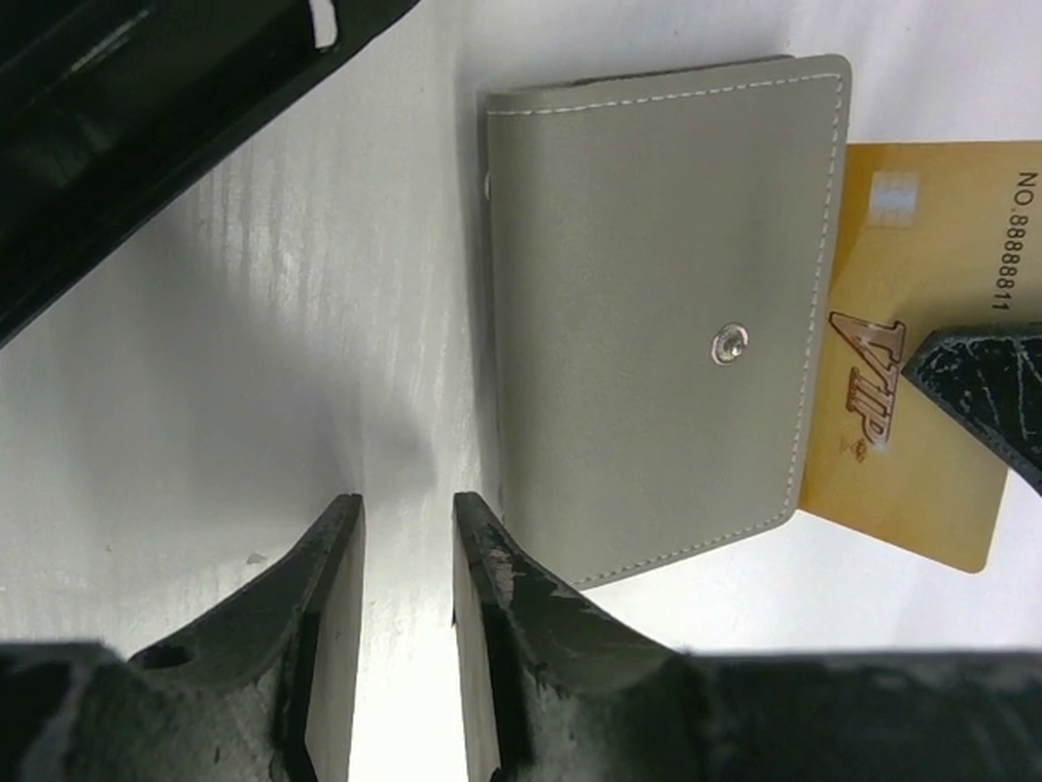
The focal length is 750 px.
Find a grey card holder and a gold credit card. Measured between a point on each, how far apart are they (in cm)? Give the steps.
Grey card holder: at (665, 173), depth ≈ 13.4 cm
Gold credit card: at (955, 207), depth ≈ 13.6 cm
Offset in the image plane ≈ 5.5 cm
Depth offset = 13.6 - 13.4 = 0.2 cm
Distance = √(offset in the image plane² + depth offset²) = √(5.5² + 0.2²) = 5.5 cm
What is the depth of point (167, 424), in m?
0.13
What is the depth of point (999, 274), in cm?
13.3
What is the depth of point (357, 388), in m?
0.14
